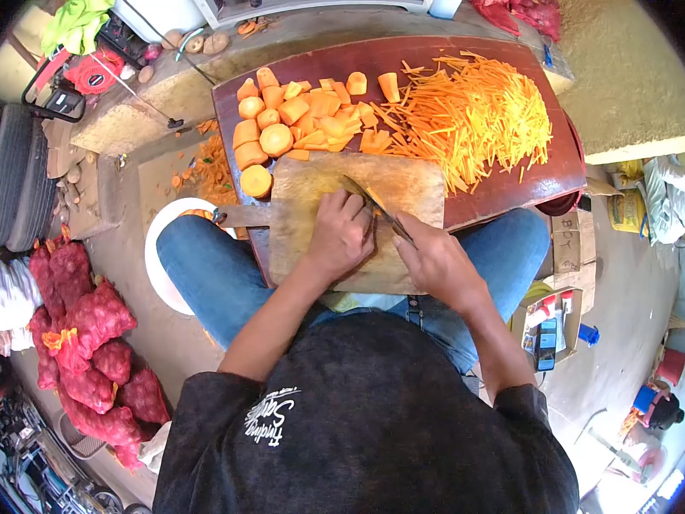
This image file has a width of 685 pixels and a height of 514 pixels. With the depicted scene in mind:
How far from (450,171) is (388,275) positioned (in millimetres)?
229

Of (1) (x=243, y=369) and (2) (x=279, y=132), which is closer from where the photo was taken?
(1) (x=243, y=369)

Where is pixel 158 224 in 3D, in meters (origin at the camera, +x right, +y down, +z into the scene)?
(-0.610, -0.117, 0.714)

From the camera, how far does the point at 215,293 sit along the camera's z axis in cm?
39.0

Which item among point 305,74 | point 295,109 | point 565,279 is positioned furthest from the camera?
point 565,279

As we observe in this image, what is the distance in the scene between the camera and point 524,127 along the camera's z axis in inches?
16.02

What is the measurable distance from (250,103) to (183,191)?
0.632 metres

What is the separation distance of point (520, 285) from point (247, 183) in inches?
20.22

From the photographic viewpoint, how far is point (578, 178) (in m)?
0.459

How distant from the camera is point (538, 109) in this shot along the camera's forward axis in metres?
0.370

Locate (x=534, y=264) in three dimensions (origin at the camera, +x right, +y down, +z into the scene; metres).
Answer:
(0.357, 0.010, 0.393)

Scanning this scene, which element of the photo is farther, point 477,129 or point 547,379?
point 547,379

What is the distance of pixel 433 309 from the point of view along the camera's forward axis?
458 millimetres

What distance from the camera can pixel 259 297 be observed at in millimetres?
433

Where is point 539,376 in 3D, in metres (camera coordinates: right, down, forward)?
(0.597, 0.348, 0.559)

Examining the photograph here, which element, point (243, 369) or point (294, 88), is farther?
point (294, 88)

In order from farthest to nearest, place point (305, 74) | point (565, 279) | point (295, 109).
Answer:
point (565, 279) > point (305, 74) > point (295, 109)

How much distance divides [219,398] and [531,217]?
23.31 inches

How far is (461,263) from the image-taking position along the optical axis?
30.6 cm

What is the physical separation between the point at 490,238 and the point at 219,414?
0.512 m

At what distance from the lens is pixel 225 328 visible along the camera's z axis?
40.2cm

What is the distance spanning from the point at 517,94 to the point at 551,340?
2.252 ft

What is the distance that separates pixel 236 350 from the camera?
0.357 meters
